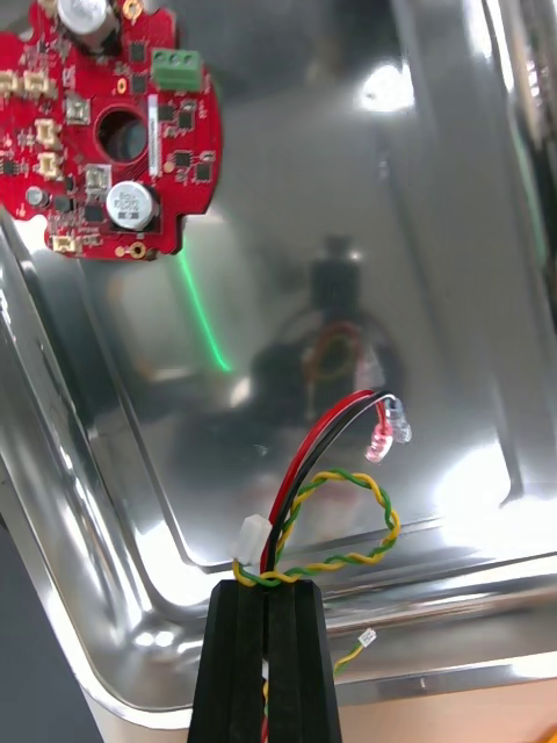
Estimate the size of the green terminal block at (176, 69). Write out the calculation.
Actual span ≈ 1.7 cm
Opposite edges: (151, 68), (202, 72)
Apparent span = √((202 - 151)² + (72 - 68)²) = 51 px
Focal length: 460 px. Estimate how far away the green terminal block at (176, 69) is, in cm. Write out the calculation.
Depth = focal length × actual span / apparent span = 460 × 1.7 / 51 = 15.3 cm
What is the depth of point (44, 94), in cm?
16.3
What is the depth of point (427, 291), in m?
0.176
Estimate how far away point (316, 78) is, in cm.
16.5
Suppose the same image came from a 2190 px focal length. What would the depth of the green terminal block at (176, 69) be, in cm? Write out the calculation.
Depth = focal length × actual span / apparent span = 2190 × 1.7 / 51 = 73.0 cm
